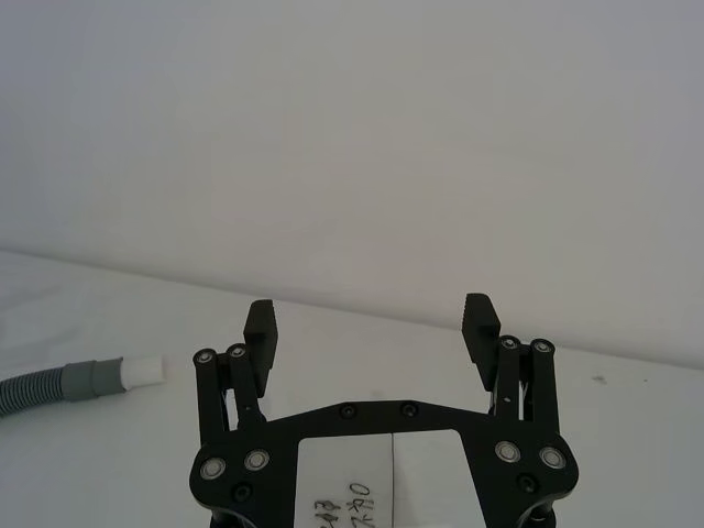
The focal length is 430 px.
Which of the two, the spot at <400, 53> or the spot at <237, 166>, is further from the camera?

The spot at <237, 166>

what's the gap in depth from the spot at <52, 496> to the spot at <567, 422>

7.4 cm

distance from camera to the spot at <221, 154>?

36.1 cm

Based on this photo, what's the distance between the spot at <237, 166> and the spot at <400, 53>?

16.1 cm

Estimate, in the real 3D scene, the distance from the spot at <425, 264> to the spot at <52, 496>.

29.7 cm

